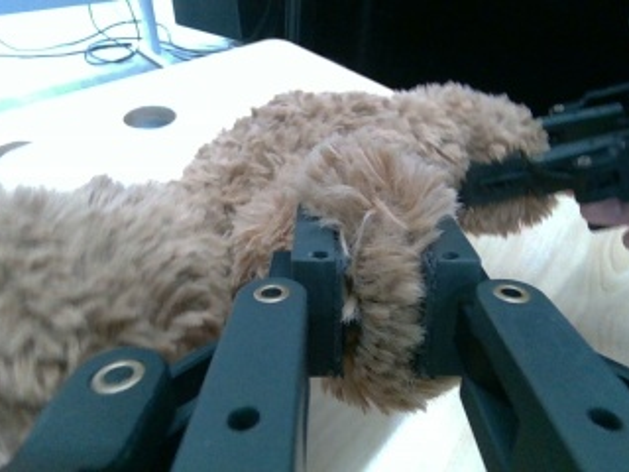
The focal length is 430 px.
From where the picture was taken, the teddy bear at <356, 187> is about 101 millimetres away.
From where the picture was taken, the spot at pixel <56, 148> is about 381 millimetres away.
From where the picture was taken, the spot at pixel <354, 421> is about 226 millimetres away.
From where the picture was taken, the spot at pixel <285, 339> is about 65 millimetres away.
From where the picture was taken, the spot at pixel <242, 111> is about 450 millimetres away.
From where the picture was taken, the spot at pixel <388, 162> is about 103 millimetres away.
